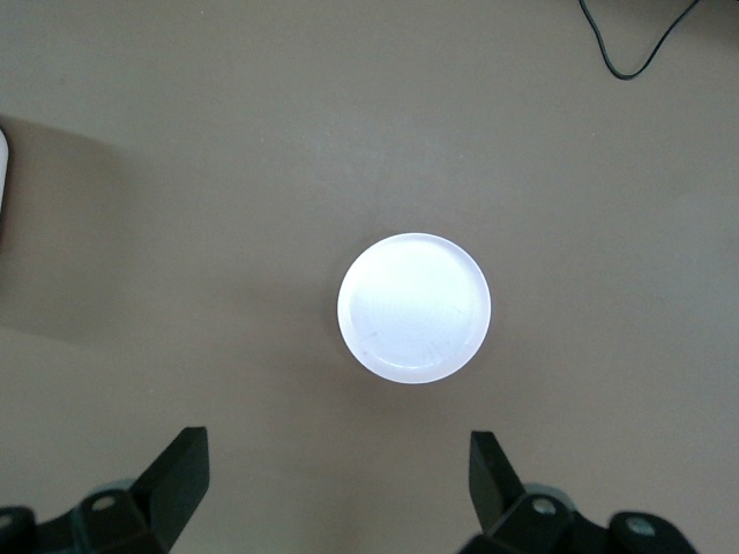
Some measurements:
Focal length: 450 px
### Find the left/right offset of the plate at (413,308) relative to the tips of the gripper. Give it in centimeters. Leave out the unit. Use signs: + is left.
-6.6

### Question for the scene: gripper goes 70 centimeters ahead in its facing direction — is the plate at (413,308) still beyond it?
No

